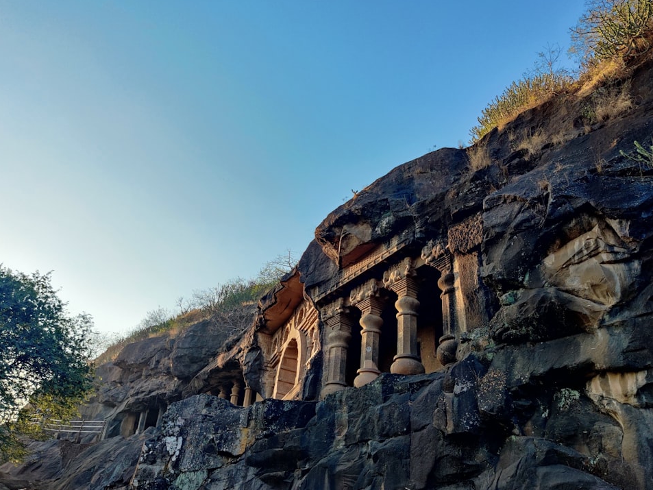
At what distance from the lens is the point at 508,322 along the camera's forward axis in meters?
5.22

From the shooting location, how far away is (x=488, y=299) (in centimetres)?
746

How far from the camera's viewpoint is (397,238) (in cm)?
951

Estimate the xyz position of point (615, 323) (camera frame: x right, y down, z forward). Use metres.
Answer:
(2.49, 0.68, 4.54)

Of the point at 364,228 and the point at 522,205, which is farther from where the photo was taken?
the point at 364,228

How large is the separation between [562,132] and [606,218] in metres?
3.14

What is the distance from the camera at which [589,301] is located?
15.8ft

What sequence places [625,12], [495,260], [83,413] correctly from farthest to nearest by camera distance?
[83,413]
[625,12]
[495,260]

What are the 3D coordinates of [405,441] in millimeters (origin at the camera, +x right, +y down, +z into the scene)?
(890, 2194, 5901)

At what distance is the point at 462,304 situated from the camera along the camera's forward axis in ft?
25.8

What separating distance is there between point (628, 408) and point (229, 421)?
18.2 ft

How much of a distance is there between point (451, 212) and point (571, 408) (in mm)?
4235

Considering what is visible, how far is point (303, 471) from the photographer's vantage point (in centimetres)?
684

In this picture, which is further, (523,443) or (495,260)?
(495,260)

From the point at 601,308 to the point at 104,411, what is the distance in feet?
81.9

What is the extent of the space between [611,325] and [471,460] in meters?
1.83

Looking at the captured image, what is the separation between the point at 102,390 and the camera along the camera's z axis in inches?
1004

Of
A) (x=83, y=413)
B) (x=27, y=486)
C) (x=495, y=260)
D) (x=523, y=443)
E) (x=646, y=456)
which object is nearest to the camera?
(x=646, y=456)

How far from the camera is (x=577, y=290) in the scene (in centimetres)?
495

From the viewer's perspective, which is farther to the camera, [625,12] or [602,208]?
[625,12]

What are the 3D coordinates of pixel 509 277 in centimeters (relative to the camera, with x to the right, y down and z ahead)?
(194, 34, 558)

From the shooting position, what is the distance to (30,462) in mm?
20034

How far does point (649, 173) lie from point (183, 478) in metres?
7.05
